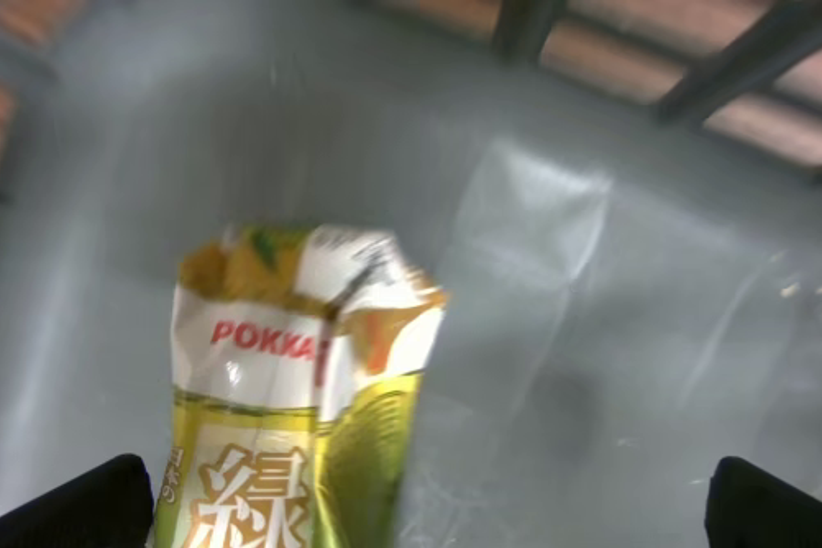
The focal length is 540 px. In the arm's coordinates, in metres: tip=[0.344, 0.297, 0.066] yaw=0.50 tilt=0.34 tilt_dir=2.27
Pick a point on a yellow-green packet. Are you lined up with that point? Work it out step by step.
Yellow-green packet: at (309, 312)
Spot straight below the gripper: (429, 407)
Offset right in the picture: about -0.020 m
Offset up in the picture: about 0.029 m
Picture right, in the arm's axes = (cos(yaw), sin(yaw)) = (cos(0.50), sin(0.50)) = (0.878, 0.479)
Picture up, in the arm's axes = (-sin(yaw), cos(yaw)) = (-0.479, 0.878)
Move = offset right * picture right + offset up * picture up = -0.020 * (0.878, 0.479) + 0.029 * (-0.479, 0.878) = (-0.031, 0.016) m
Goal = tip + move = (0.344, 0.297) + (-0.031, 0.016) = (0.313, 0.313) m
Length of the move = sqrt((-0.031)^2 + 0.016^2) = 0.035 m
Lined up (within 0.02 m)? 0.035 >= 0.02, so no
